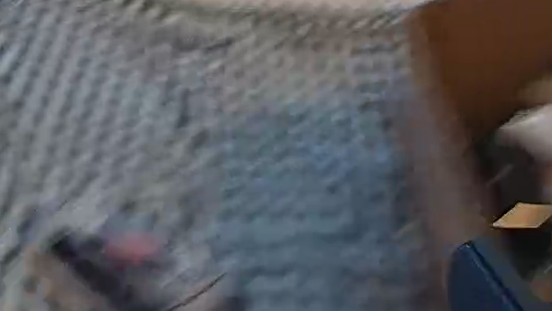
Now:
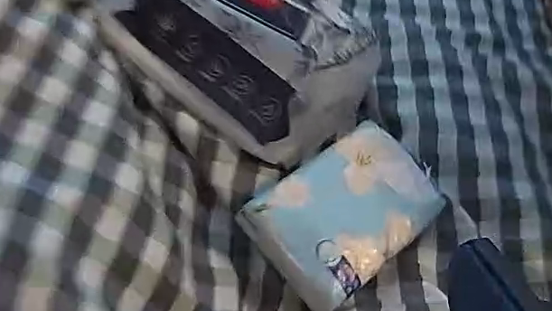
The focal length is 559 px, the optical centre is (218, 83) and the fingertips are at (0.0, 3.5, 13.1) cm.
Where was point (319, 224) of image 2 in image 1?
out of view
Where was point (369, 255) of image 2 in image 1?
out of view
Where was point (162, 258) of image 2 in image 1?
out of view
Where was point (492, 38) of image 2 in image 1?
[344, 232]
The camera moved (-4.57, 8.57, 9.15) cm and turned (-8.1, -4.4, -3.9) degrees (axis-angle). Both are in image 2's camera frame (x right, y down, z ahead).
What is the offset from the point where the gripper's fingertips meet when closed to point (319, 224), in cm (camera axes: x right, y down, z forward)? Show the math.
Same point in image 1: out of view, so can't triangulate
Estimated depth ≈ 20.0 cm
Right of the camera ≈ 3.7 cm
Down from the camera ≈ 5.2 cm
Offset = (right, down, depth) - fingertips = (3.7, 5.2, 20.0) - (0.0, 3.5, 13.1) = (3.7, 1.7, 6.9) cm
Would closing now pinch that exact spot? no
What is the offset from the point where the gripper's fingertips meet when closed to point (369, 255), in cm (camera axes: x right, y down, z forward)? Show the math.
Same point in image 1: out of view, so can't triangulate
Estimated depth ≈ 19.6 cm
Right of the camera ≈ 5.6 cm
Down from the camera ≈ 6.4 cm
Offset = (right, down, depth) - fingertips = (5.6, 6.4, 19.6) - (0.0, 3.5, 13.1) = (5.6, 2.9, 6.5) cm
Would closing now pinch that exact spot? no
